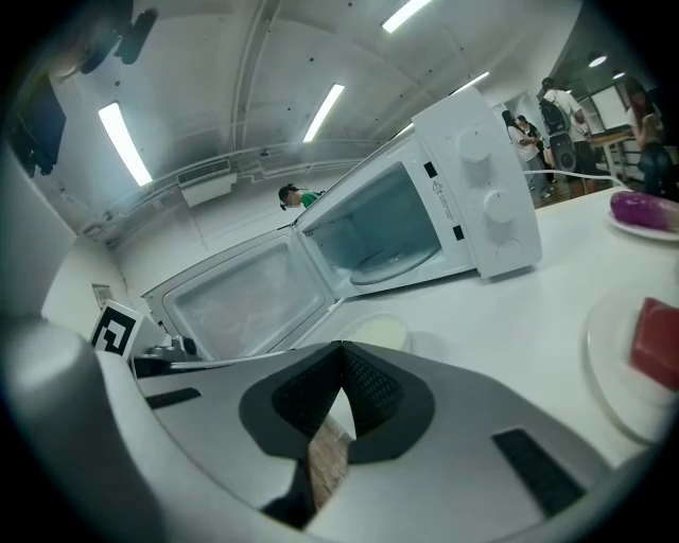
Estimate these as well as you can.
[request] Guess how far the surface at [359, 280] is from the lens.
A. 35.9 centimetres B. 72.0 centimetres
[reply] A. 35.9 centimetres
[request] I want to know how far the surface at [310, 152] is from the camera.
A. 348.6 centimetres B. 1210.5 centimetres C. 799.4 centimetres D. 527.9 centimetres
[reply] A. 348.6 centimetres
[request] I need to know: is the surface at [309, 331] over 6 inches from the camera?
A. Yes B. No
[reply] A. Yes
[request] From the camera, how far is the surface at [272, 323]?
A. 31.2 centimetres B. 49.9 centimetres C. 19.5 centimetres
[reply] A. 31.2 centimetres
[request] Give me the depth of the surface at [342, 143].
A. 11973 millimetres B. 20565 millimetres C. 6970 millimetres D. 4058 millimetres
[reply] D. 4058 millimetres
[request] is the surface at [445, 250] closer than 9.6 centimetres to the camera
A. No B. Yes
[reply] A. No
